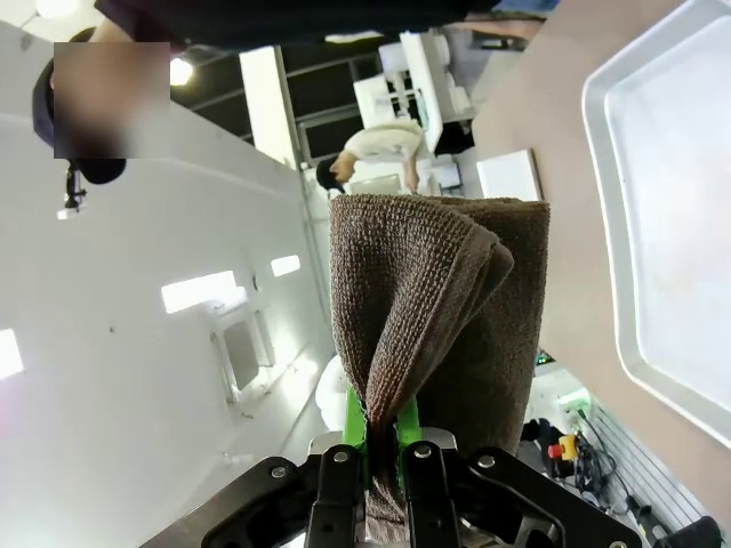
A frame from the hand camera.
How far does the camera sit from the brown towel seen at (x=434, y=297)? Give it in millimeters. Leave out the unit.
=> 112
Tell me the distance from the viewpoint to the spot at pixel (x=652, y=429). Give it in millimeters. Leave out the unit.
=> 409
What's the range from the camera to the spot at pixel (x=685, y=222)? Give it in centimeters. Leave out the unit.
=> 30.6
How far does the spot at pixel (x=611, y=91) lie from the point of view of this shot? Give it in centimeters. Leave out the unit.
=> 37.1
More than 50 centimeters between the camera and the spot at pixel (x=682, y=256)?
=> no
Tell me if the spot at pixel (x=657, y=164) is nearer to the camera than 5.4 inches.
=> no
